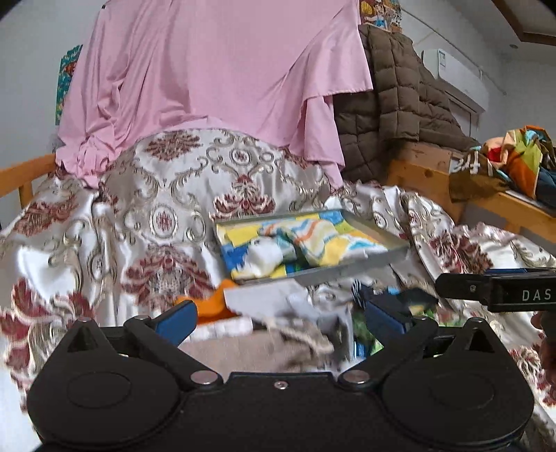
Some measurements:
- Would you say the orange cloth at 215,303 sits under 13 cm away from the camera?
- nope
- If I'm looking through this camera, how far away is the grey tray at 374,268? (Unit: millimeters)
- approx. 458 mm
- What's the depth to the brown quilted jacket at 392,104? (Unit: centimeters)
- approx. 70 cm
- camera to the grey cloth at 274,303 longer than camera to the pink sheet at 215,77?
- nope
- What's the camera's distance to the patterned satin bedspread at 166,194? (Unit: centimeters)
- approx. 53 cm
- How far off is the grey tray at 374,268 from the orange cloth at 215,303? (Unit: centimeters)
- approx. 29 cm
